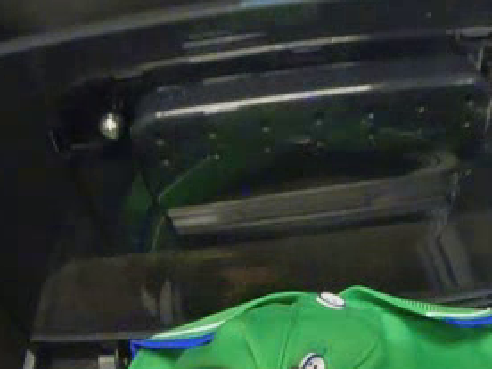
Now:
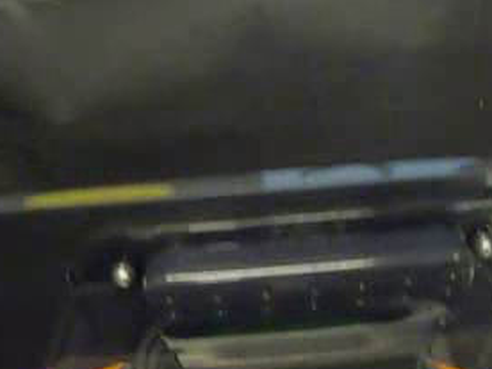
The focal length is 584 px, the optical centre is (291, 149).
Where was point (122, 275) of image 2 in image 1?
[110, 125]
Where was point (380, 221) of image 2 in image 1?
[382, 46]
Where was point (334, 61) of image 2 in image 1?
out of view
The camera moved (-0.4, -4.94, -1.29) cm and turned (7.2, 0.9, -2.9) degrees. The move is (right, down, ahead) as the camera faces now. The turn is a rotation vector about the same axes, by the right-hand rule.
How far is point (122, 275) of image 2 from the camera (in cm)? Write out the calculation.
Match in image 1: (110, 125)
Lens distortion: too large to triangulate
Depth by eye ≈ 24.1 cm
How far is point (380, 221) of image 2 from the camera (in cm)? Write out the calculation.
Match in image 1: (382, 46)
Lens distortion: too large to triangulate
Depth by eye ≈ 24.2 cm
